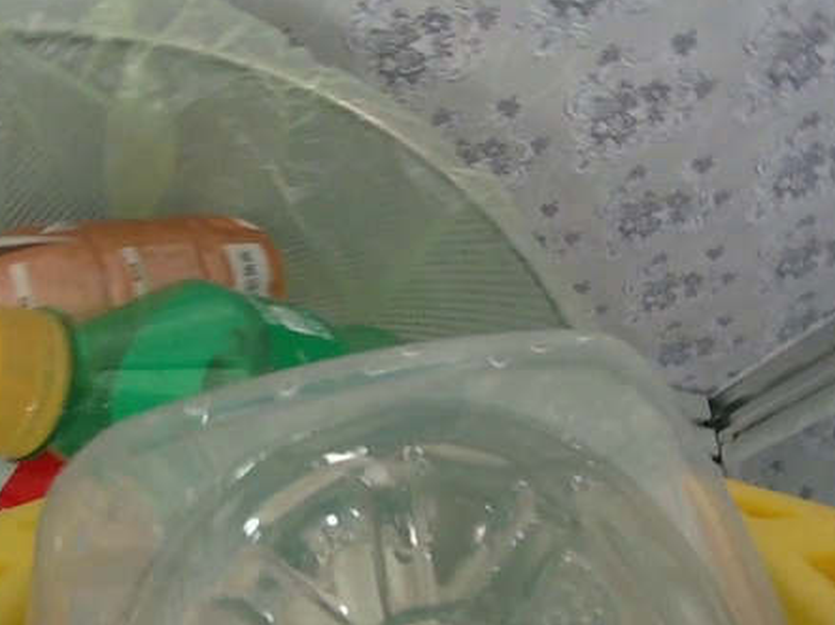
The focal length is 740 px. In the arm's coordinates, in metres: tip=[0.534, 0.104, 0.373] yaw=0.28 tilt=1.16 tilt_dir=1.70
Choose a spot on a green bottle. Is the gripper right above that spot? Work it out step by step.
Green bottle: at (14, 380)
Where the gripper would land: (405, 514)
Gap right in the image ≈ -0.062 m
Gap up in the image ≈ 0.039 m
Image right, in the arm's axes = (cos(yaw), sin(yaw)) = (cos(0.28), sin(0.28)) = (0.961, 0.276)
Image up, in the arm's axes = (-sin(yaw), cos(yaw)) = (-0.276, 0.961)
Move = gap right · image right + gap up · image up = -0.062 · (0.961, 0.276) + 0.039 · (-0.276, 0.961) = (-0.070, 0.020) m
Goal = tip + move = (0.534, 0.104) + (-0.070, 0.020) = (0.464, 0.124) m
Distance to move = √((-0.070)² + 0.020²) = 0.073 m
Lined up (within 0.02 m)? 0.073 ≥ 0.02, so no
